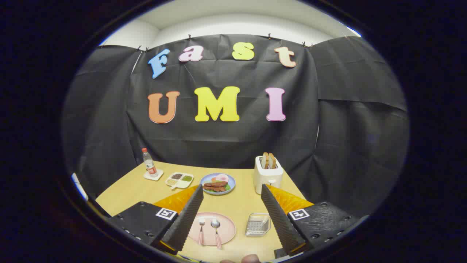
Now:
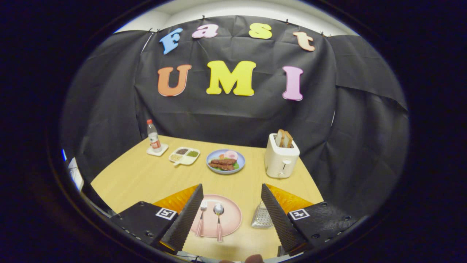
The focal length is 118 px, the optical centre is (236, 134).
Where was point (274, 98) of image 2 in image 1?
[259, 121]
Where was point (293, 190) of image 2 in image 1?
hidden
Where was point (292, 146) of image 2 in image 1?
[276, 166]
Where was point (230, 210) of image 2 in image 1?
[225, 224]
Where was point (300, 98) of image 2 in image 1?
[283, 118]
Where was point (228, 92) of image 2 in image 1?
[215, 119]
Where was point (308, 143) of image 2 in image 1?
[296, 158]
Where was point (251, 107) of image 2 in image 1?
[238, 132]
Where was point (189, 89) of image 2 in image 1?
[179, 116]
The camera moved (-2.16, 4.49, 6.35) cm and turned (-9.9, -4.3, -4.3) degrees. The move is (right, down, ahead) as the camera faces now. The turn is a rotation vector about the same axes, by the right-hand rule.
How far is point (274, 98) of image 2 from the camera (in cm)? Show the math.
In image 1: (259, 121)
Lens distortion: too large to triangulate
Depth: about 75.2 cm
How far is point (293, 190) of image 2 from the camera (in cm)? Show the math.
In image 1: hidden, so can't triangulate
Depth: about 40.7 cm
